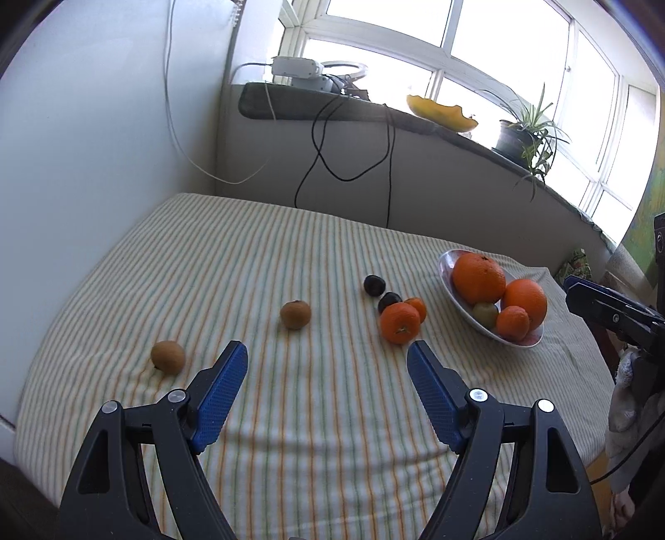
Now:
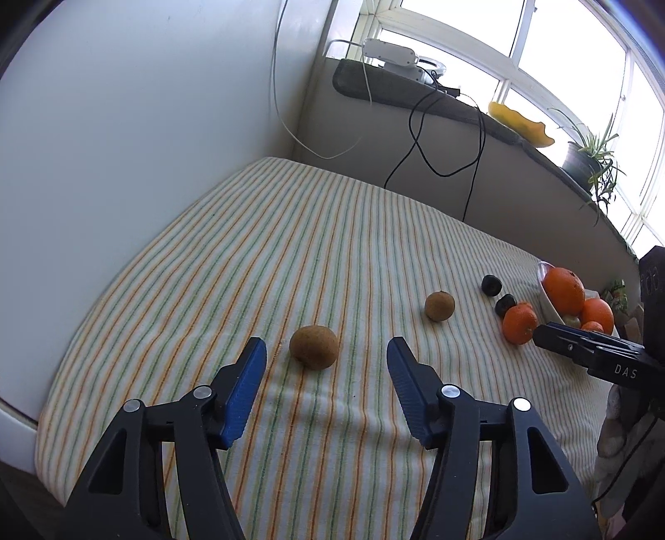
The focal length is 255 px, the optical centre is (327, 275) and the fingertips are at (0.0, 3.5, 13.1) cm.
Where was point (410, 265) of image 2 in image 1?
[280, 279]
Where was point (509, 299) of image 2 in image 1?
[389, 298]
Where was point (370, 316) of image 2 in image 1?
[223, 331]
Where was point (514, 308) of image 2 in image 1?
[390, 307]
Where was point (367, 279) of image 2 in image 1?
[229, 298]
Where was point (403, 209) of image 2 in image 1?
[292, 224]
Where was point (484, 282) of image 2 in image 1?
[365, 283]
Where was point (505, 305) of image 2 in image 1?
[384, 305]
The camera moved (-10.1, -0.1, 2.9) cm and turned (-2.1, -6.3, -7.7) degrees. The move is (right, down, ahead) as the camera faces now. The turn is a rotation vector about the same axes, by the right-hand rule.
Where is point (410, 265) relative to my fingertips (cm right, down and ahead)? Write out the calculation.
In image 1: (280, 279)
Lens distortion: small
Corrected for the turn = (280, 279) rotated by (2.1, 6.3, 7.7) degrees = (309, 265)
Parallax in x = 309 - 410 = -101 px
Pixels from centre = 309 - 327 = -18 px
Depth = (focal length × move right - pixels from centre × move ahead) / parallax = (255 × (-10.1) - (-18) × 2.9) / (-101) = (-2575.5 - (-52.2)) / (-101) = -2523.3 / (-101) = 25.0 cm
Right of the camera ≈ 8.4 cm
Down from the camera ≈ -1.0 cm
From the fingertips = (right, down, depth) - fingertips = (8.4, -1.0, 25.0) - (0.0, 3.5, 13.1) = (8.4, -4.5, 11.9) cm
If I closed now, would that point be between the fingertips? no
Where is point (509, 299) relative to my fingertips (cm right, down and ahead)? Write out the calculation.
In image 1: (389, 298)
Lens distortion: too large to triangulate
Estimated depth ≈ 21.1 cm
Right of the camera ≈ 18.5 cm
Down from the camera ≈ 2.5 cm
From the fingertips = (right, down, depth) - fingertips = (18.5, 2.5, 21.1) - (0.0, 3.5, 13.1) = (18.5, -1.0, 8.0) cm
If I closed now, would that point be between the fingertips? no
